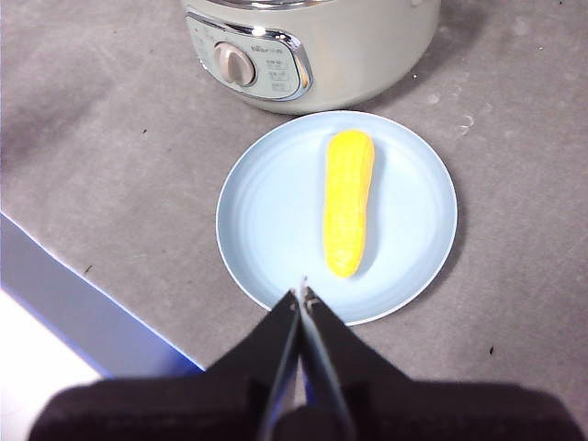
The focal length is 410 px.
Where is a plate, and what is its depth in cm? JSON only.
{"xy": [267, 221], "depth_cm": 36.6}
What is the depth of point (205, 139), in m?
0.429
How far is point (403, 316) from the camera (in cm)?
31.8
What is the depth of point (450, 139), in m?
0.380
